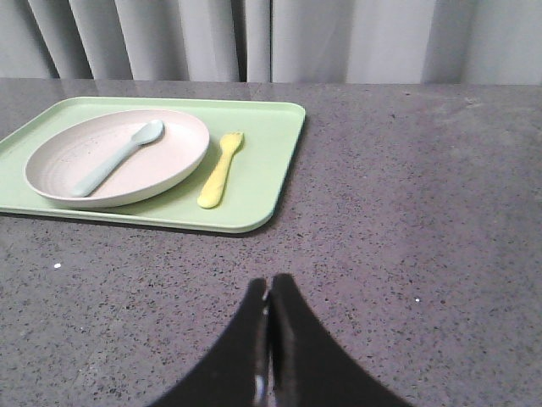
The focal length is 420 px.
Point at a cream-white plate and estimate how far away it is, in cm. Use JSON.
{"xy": [72, 153], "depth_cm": 49.9}
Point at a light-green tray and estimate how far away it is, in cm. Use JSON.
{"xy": [272, 125], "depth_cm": 54.6}
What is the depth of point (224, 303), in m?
0.317
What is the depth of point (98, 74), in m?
0.753
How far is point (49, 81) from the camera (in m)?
0.735
